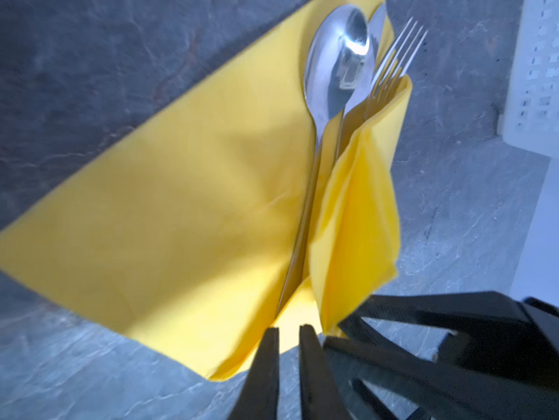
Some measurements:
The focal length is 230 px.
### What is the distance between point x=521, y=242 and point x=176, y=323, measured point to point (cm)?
54.6 centimetres.

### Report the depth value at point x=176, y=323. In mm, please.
111 millimetres.

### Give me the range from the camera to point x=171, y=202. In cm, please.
9.6 centimetres.

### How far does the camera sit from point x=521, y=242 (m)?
0.398 metres.

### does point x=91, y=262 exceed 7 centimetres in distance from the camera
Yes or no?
Yes.

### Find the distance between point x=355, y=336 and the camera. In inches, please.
4.6 inches.

